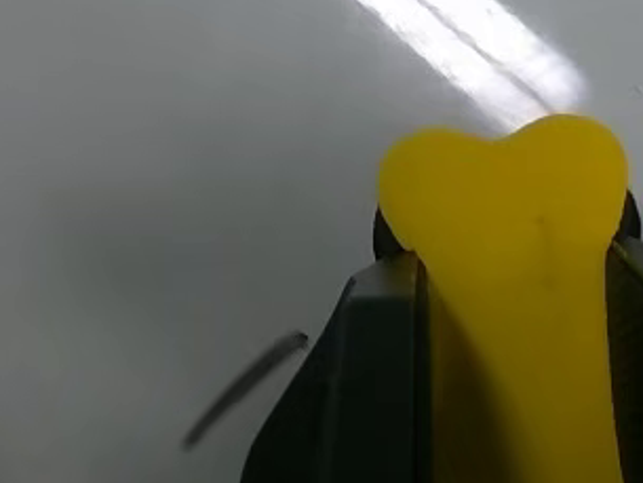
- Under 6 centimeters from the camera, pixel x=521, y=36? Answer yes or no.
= no
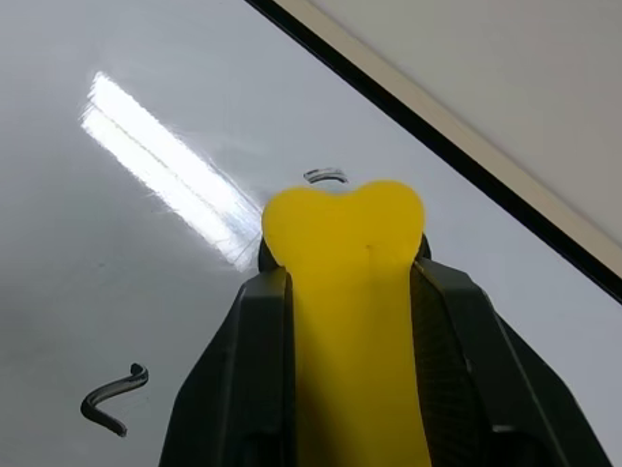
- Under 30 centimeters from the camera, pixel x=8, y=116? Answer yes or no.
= yes
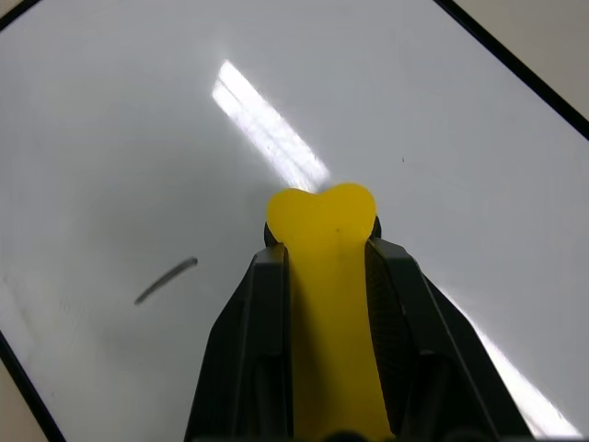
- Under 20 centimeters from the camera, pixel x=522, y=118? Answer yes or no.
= yes
